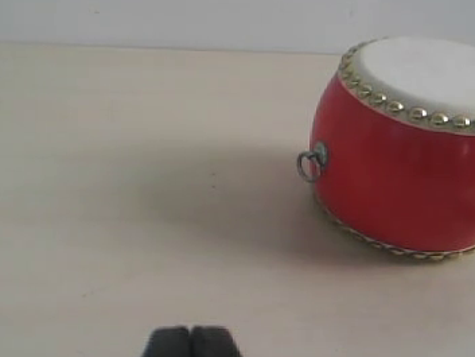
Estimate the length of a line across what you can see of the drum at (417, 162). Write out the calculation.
Physical span ~ 14.1 cm
Endpoints: (384, 248), (464, 45)
Apparent span = sqrt((464 - 384)**2 + (248 - 45)**2) = 218 px
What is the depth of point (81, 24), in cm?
64.8
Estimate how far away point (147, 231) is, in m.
0.42
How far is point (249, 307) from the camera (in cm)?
37.5
